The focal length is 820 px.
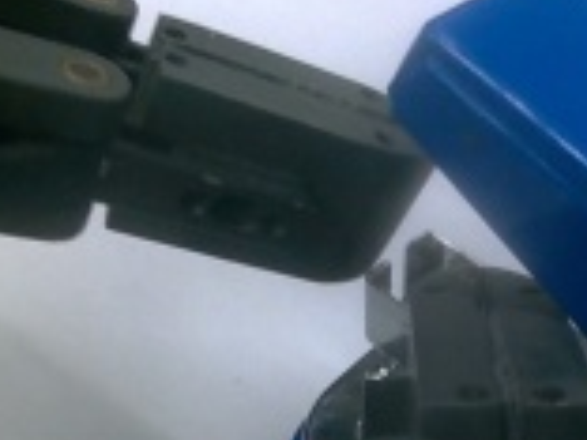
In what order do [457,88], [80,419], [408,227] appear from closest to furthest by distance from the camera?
[457,88]
[80,419]
[408,227]

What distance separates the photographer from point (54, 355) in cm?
16.8

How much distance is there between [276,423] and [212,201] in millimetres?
58

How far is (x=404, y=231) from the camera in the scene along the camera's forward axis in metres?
0.187

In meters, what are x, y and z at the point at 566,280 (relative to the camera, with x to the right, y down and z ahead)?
(0.030, 0.006, 0.085)

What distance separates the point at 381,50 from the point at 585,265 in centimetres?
16.8

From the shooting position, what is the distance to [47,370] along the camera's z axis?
0.540ft

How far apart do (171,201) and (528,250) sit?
0.046 m

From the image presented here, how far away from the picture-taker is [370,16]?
0.852 ft

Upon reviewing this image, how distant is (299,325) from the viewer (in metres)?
0.166

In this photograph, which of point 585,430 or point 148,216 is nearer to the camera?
point 585,430

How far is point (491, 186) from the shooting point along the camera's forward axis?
9.2 centimetres

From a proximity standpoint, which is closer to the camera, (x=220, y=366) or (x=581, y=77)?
(x=581, y=77)

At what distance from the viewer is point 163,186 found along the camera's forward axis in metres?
0.106

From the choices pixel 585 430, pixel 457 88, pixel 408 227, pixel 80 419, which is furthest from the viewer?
pixel 408 227

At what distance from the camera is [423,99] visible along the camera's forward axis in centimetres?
9.6

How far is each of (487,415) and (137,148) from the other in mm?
57

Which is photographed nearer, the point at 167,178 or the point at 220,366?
the point at 167,178

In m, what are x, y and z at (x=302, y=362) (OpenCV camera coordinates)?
(0.002, 0.028, 0.159)

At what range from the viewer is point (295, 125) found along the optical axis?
0.346ft

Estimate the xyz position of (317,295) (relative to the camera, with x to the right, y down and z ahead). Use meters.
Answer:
(0.006, 0.016, 0.172)
